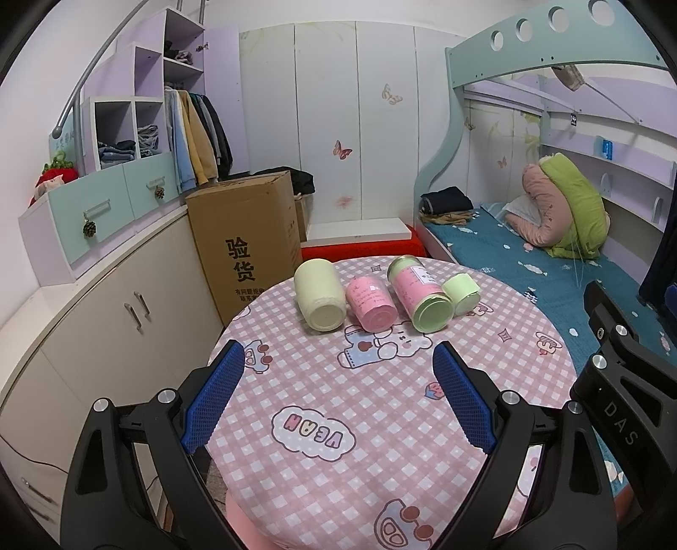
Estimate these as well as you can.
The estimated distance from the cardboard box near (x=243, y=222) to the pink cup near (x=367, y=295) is 83 centimeters.
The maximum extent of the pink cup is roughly 9 centimeters.
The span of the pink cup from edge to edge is 6 centimeters.
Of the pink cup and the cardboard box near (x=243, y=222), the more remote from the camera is the cardboard box.
